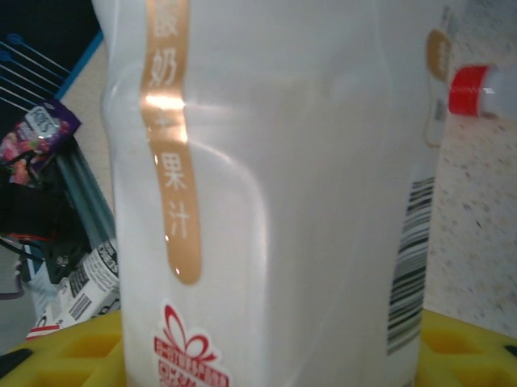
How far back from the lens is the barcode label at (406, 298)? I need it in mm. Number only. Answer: 58
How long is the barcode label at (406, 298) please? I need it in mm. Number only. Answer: 30
